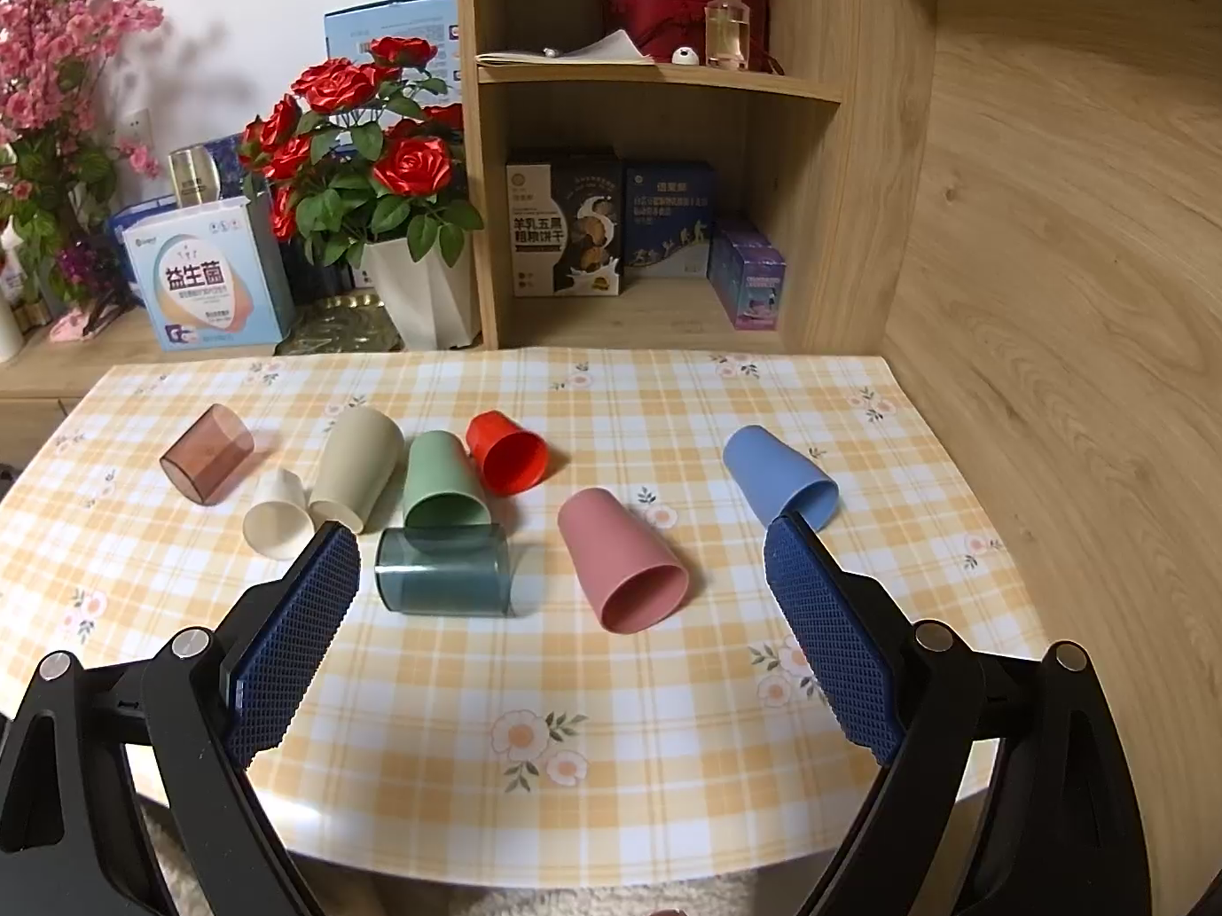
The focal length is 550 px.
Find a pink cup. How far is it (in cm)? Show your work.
Pixel: (612, 564)
Edges: (578, 578), (658, 536)
Span in pixels = √((658 − 578)² + (578 − 536)²) = 90 px
Real span ≈ 6.5 cm
Distance = focal length × real span ÷ span in pixels = 550 × 6.5 ÷ 90 = 39.7 cm
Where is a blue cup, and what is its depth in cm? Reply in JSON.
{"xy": [779, 481], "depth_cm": 43.0}
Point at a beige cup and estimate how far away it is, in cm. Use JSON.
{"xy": [361, 452], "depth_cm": 47.4}
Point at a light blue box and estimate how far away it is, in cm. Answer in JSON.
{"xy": [208, 268], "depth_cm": 73.3}
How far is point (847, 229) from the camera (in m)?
0.60
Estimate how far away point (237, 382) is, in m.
0.68
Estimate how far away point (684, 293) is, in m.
0.91
